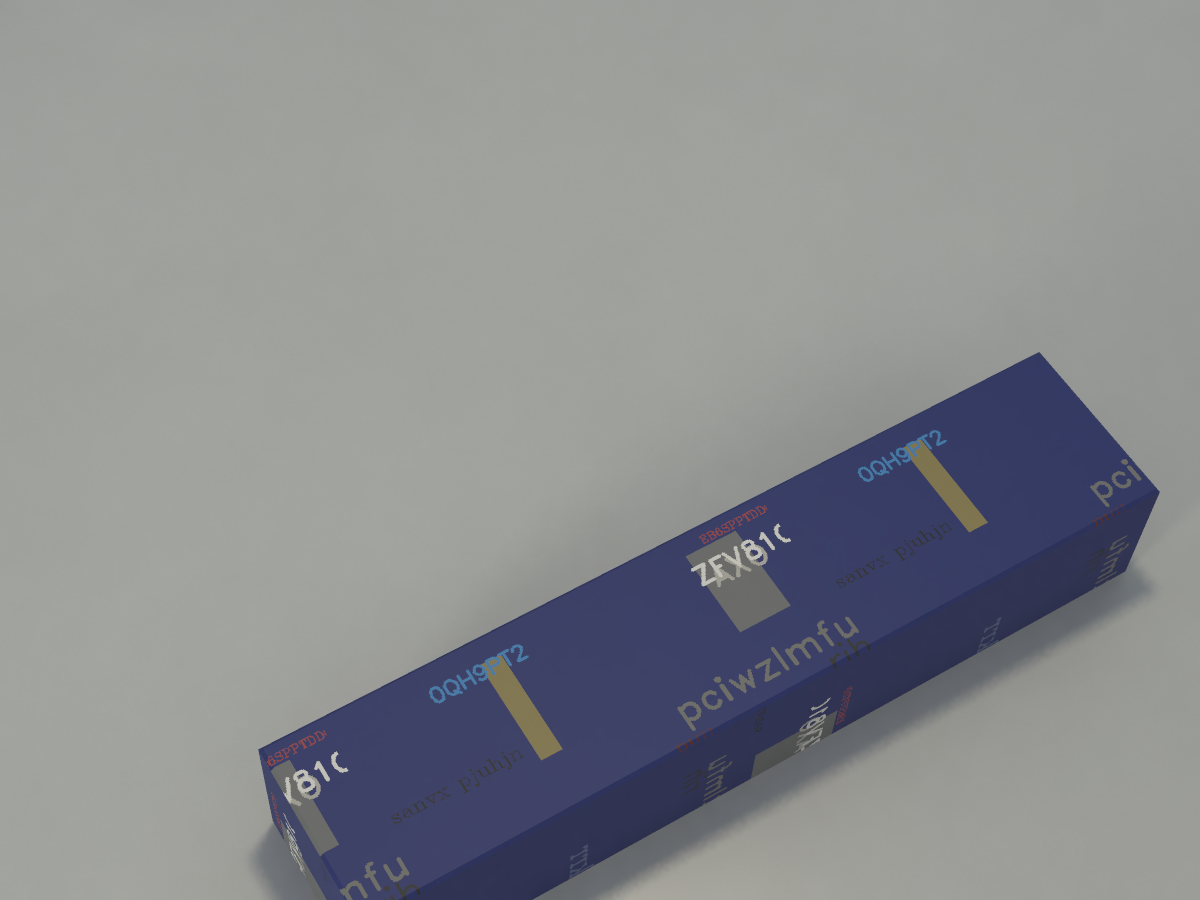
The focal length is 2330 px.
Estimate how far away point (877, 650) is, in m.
0.478
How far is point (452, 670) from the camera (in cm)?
46.8
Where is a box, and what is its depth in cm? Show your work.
Location: (712, 653)
Edges: (302, 871), (1125, 452)
Apparent size = √((1125 − 302)² + (871 − 452)²) = 924 px
Real size ≈ 19.6 cm
Depth = focal length × real size ÷ apparent size = 2330 × 19.6 ÷ 924 = 49.4 cm
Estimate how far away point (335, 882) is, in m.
0.443
